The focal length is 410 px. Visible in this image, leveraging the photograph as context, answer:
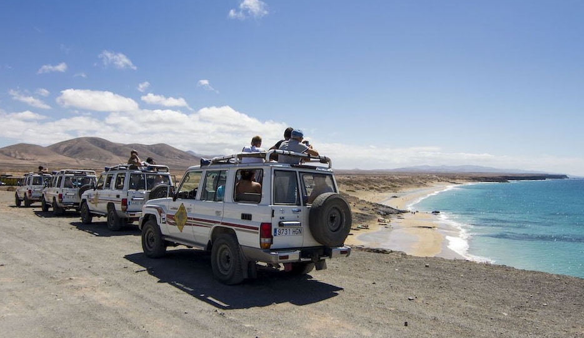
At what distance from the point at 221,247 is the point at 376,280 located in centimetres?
321

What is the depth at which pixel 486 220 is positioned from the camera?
120ft

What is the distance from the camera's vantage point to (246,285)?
758 cm

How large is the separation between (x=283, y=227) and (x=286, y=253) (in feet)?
1.47

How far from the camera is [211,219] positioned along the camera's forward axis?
8.03 m

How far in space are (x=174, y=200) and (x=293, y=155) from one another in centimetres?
332

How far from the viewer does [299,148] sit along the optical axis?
7.93m

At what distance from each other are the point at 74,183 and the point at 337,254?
1581cm

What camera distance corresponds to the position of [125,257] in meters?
9.95

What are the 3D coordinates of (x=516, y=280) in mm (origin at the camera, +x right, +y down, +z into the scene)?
(4726, 2363, 8712)

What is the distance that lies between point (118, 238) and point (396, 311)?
9458 mm

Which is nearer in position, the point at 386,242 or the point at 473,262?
the point at 473,262

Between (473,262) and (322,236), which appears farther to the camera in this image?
(473,262)

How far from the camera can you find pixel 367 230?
22.3 m

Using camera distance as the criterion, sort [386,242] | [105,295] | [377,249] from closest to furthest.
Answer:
[105,295] < [377,249] < [386,242]

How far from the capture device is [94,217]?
61.8 ft

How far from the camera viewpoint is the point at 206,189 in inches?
335

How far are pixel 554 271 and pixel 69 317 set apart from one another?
17.7 m

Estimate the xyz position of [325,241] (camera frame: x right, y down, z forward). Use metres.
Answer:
(0.58, 1.27, 7.19)

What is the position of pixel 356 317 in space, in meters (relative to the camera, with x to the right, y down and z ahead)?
(0.95, 2.19, 6.08)

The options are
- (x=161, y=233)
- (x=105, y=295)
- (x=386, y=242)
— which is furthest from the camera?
(x=386, y=242)

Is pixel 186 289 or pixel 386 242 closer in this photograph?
pixel 186 289

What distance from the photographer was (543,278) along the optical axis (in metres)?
9.05
